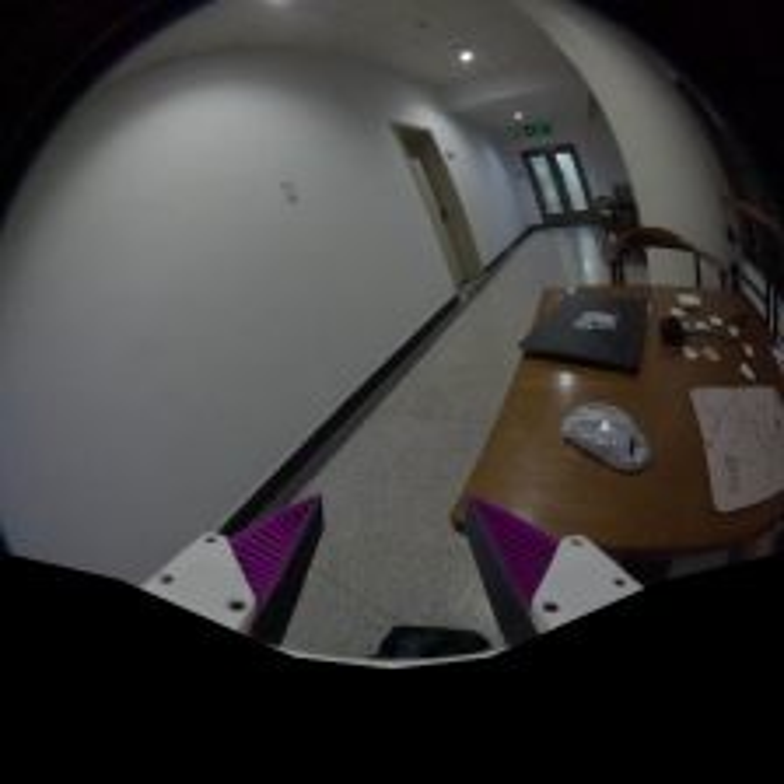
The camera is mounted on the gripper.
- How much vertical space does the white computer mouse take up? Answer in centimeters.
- 2.9 cm
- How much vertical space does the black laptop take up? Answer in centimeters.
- 1.9 cm
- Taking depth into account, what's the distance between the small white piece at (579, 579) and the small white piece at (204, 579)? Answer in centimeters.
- 11.7 cm
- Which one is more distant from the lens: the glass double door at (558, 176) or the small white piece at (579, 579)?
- The glass double door
